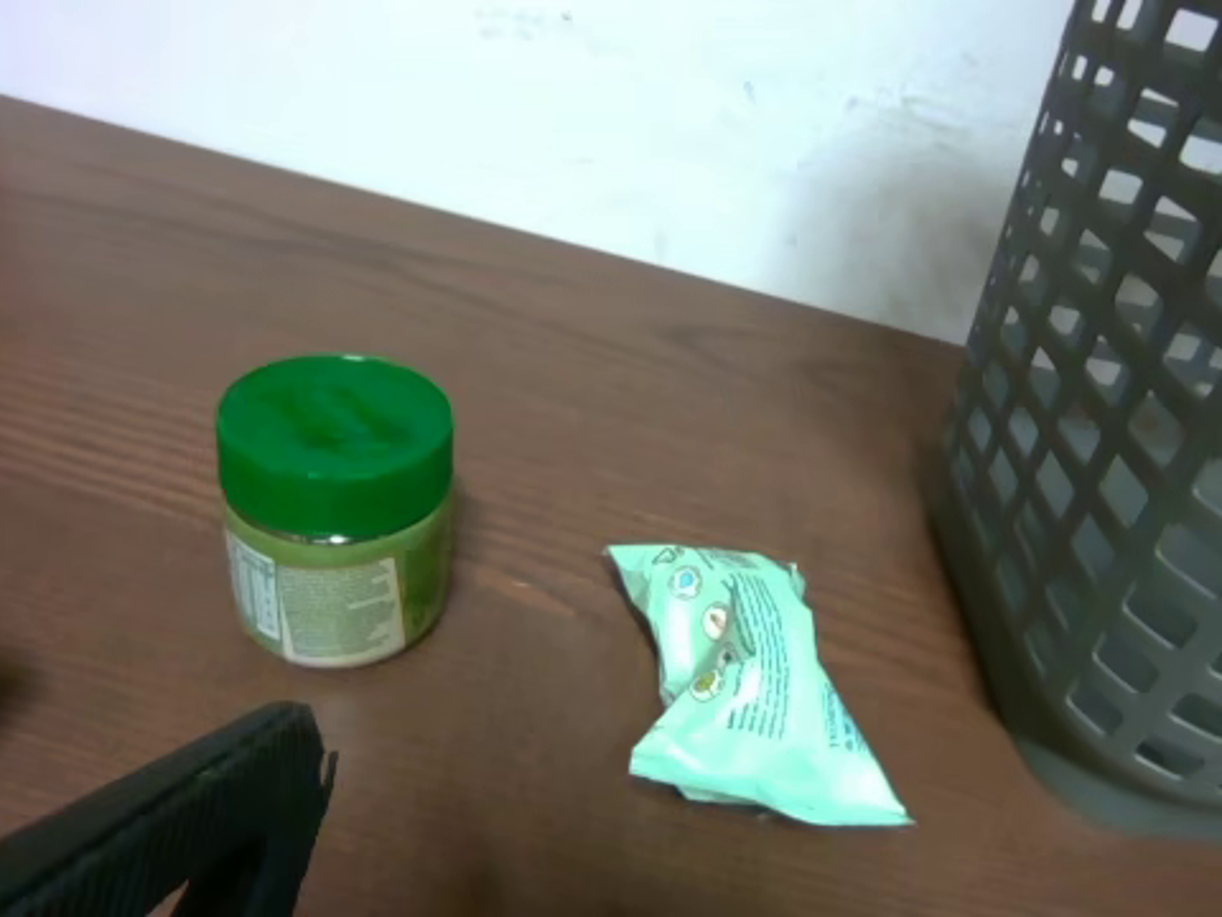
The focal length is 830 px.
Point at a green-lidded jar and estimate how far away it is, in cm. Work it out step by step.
Pixel: (334, 421)
Edges: (334, 355), (334, 666)
Apparent size = 666 - 355 = 311 px
True size ~ 9.9 cm
Distance = focal length * true size / apparent size = 830 * 9.9 / 311 = 26.4 cm
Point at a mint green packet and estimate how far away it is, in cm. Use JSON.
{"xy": [752, 739], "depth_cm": 24.0}
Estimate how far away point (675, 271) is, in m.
0.603
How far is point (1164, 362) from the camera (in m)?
0.230
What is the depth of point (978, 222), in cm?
57.4
